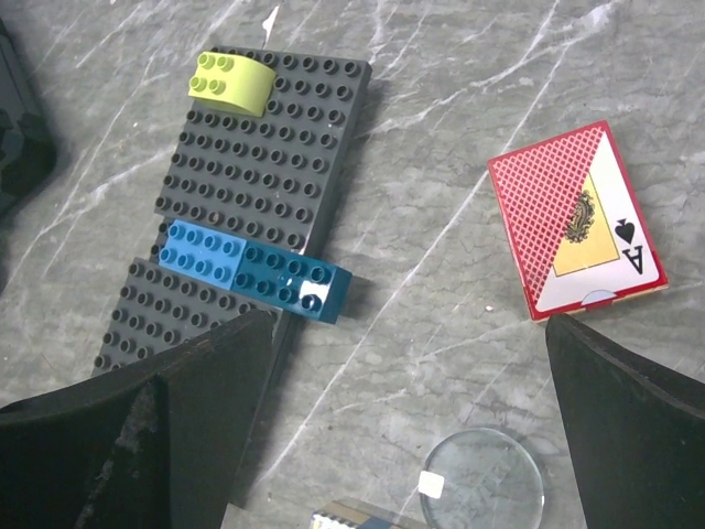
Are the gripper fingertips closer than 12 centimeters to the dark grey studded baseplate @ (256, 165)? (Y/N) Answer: N.
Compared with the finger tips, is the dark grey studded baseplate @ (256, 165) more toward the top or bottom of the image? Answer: Top.
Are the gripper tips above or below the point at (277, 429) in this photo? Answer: Above.
